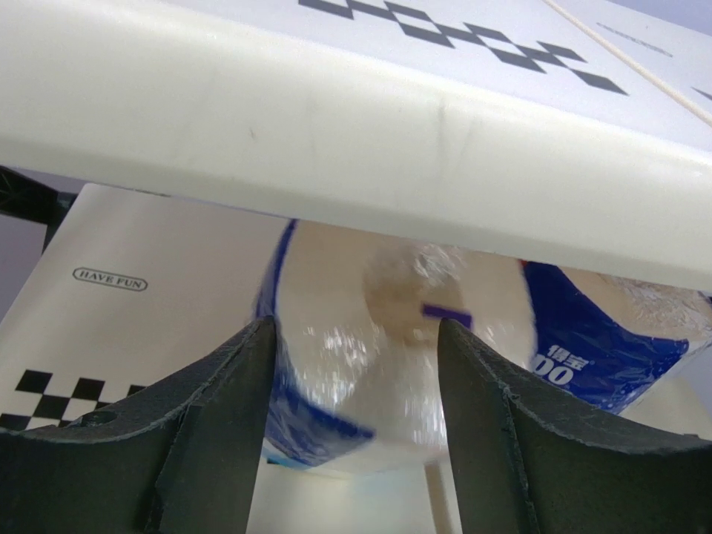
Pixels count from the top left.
| camera-to-pixel <45, 156> distance | 6 centimetres |
| closest to lens, the shelf near <322, 122> or the blue-wrapped roll near <400, 367> | The shelf |
| camera range to pixel <567, 285> | 22 centimetres |
| viewer distance to pixel <165, 230> | 33 centimetres |
| farthest of pixel <219, 378> and pixel <77, 159> | Pixel <219, 378> |
| pixel <112, 334> z distance from camera | 26 centimetres |
| pixel <245, 314> z-depth | 30 centimetres |
